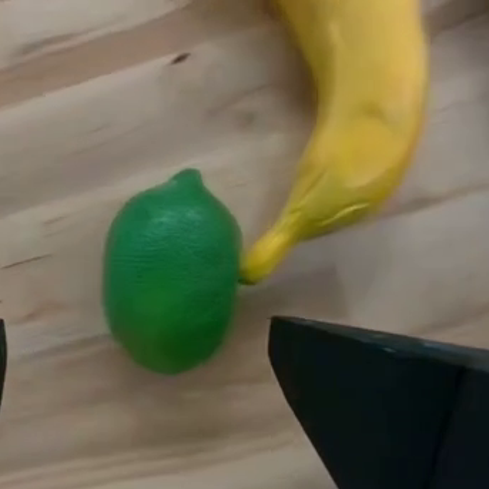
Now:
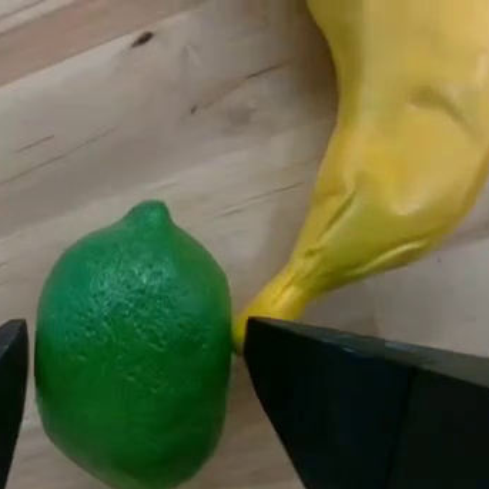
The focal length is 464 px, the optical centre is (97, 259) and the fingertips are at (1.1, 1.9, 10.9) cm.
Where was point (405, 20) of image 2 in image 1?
[361, 58]
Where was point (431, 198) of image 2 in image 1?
[373, 177]
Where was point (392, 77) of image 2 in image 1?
[351, 95]
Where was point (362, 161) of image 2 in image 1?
[330, 150]
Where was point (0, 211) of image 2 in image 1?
[66, 177]
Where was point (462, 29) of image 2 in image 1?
[396, 67]
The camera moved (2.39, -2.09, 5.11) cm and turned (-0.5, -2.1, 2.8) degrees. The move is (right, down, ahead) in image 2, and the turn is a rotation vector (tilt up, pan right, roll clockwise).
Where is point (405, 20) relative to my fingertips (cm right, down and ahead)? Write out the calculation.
Match in image 1: (361, 58)
Lens distortion: small
Corrected for the turn = (361, 58) rotated by (0.5, 2.1, -2.8) degrees = (375, 35)
Shift in x = 375 − 405 = -30 px
Pixels from centre = 375 − 97 = 278 px
Depth = (focal length × move right − pixels from centre × move ahead) ÷ shift = (464 × 2.39 − 278 × 5.11) ÷ (-30) = (1108.96 − 1420.58) ÷ (-30) = -311.62 ÷ (-30) = 10.4 cm
Right of the camera = (x − centre x) × depth ÷ focal length = (405 − 97) × 10.4 ÷ 464 = 6.9 cm
Down from the camera = (y − centre y) × depth ÷ focal length = (20 − 259) × 10.4 ÷ 464 = -5.4 cm
From the fingertips = (right, down, depth) − fingertips = (6.9, -5.4, 10.4) − (1.1, 1.9, 10.9) = (5.8, -7.3, -0.5) cm
Between the fingers? no
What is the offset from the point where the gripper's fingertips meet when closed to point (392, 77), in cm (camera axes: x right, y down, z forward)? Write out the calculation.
Match in image 1: (351, 95)
Lens distortion: small
Corrected for the turn = (351, 95) rotated by (0.5, 2.1, -2.8) degrees = (366, 74)
Shift in x = 366 − 392 = -26 px
Pixels from centre = 366 − 97 = 269 px
Depth = (focal length × move right − pixels from centre × move ahead) ÷ shift = (464 × 2.39 − 269 × 5.11) ÷ (-26) = (1108.96 − 1374.59) ÷ (-26) = -265.63 ÷ (-26) = 10.2 cm
Right of the camera = (x − centre x) × depth ÷ focal length = (392 − 97) × 10.2 ÷ 464 = 6.5 cm
Down from the camera = (y − centre y) × depth ÷ focal length = (77 − 259) × 10.2 ÷ 464 = -4.0 cm
From the fingertips = (right, down, depth) − fingertips = (6.5, -4.0, 10.2) − (1.1, 1.9, 10.9) = (5.4, -5.9, -0.7) cm
Between the fingers? no
